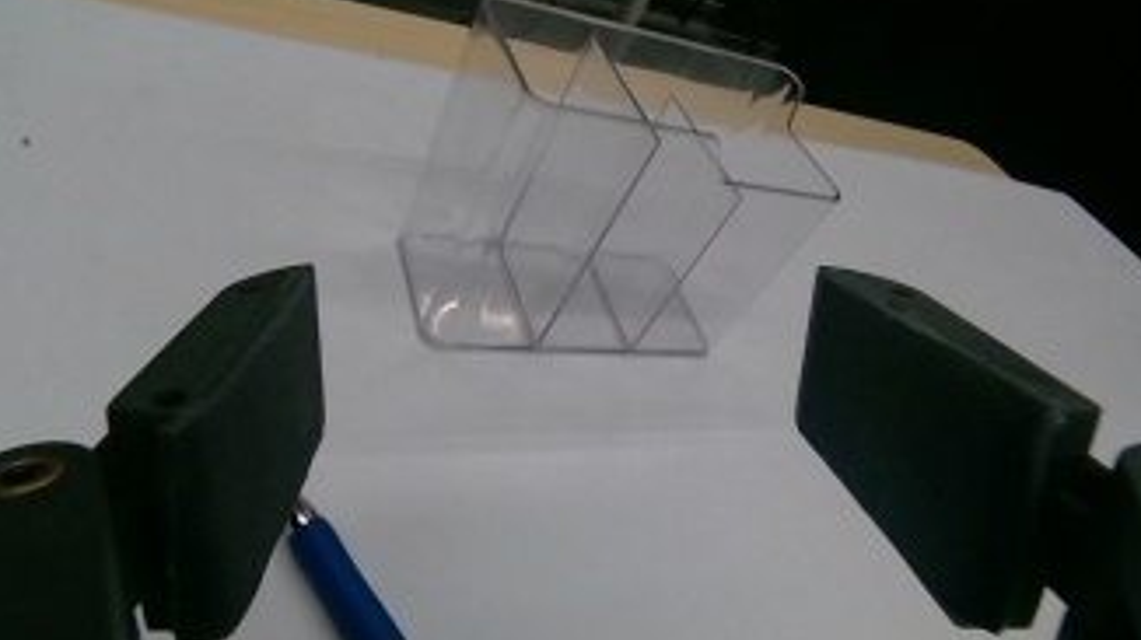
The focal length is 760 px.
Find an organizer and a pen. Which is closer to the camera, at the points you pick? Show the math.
Organizer: at (624, 190), depth ≈ 22.8 cm
Pen: at (372, 634), depth ≈ 18.1 cm
Compare the depths: 18.1 < 22.8
Closer to the camera: pen
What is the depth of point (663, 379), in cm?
29.6
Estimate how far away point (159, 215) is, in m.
0.261
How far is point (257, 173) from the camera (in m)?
0.294
